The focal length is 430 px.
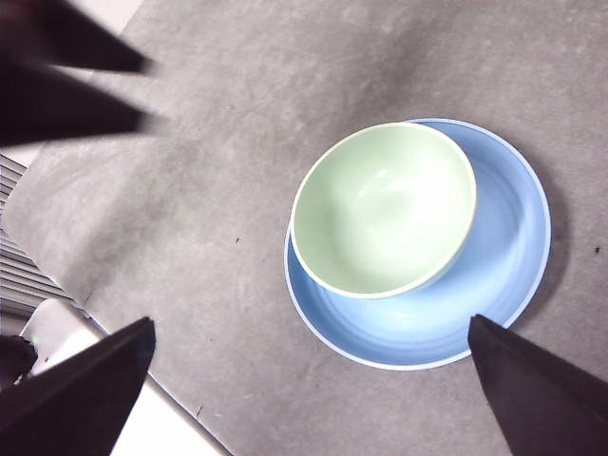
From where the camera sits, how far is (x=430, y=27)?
1.367ft

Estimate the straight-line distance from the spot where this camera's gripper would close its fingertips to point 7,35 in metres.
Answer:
0.174

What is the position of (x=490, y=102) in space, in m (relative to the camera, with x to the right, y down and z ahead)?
(0.148, -0.103, 0.356)

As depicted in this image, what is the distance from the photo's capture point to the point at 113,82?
67.7cm

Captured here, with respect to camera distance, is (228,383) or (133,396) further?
(228,383)

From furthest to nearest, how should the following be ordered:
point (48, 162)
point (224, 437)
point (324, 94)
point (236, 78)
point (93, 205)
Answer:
point (48, 162) > point (93, 205) > point (236, 78) > point (324, 94) > point (224, 437)

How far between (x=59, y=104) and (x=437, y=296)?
260 mm

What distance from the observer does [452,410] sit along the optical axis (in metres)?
0.283

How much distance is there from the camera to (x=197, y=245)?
45.0 centimetres

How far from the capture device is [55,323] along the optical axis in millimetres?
510

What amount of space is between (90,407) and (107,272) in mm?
451

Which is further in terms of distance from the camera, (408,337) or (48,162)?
(48,162)

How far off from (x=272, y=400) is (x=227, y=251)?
150 mm

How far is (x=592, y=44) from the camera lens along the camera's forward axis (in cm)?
33.3

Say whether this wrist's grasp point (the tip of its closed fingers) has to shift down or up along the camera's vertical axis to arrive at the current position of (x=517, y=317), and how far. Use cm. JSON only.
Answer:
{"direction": "down", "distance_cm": 2.7}

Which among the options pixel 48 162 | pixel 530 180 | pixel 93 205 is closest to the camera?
pixel 530 180

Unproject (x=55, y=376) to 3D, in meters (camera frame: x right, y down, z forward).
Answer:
(-0.052, 0.031, 0.088)

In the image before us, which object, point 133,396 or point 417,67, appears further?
point 417,67

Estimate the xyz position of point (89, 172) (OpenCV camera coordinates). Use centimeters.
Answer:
(-31.1, -7.6, 60.4)

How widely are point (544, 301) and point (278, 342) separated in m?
0.203

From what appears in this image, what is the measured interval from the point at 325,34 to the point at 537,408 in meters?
0.470

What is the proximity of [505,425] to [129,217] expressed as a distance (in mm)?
501

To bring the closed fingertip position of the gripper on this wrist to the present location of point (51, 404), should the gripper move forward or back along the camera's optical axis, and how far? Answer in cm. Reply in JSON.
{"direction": "back", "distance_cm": 4.2}

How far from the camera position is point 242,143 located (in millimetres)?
478

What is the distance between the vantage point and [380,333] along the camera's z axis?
31.8 cm

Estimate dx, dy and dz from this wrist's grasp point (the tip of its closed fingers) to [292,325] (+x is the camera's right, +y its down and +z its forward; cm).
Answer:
(-1.7, 5.4, 23.9)

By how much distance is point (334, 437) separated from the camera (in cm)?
31.1
